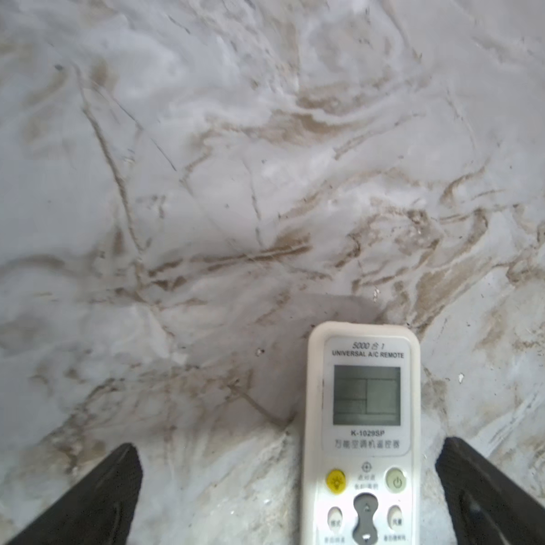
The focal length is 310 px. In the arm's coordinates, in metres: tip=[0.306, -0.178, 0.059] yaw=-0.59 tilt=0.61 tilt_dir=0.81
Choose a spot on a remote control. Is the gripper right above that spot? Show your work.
Remote control: pixel (359, 483)
Where the gripper would land: (273, 417)
Gap right in the picture ~ 0.035 m
Gap up in the picture ~ -0.021 m
Picture right, in the arm's axes = (cos(yaw), sin(yaw)) = (cos(-0.59), sin(-0.59)) = (0.831, -0.556)
Picture up, in the arm's axes = (-sin(yaw), cos(yaw)) = (0.556, 0.831)
Move = gap right * picture right + gap up * picture up = 0.035 * (0.831, -0.556) + (-0.021) * (0.556, 0.831) = (0.017, -0.037) m
New position = tip + move = (0.306, -0.178) + (0.017, -0.037) = (0.323, -0.215) m
Length of the move = sqrt(0.017**2 + (-0.037)**2) = 0.041 m
Lined up (within 0.02 m)? 0.041 >= 0.02, so no
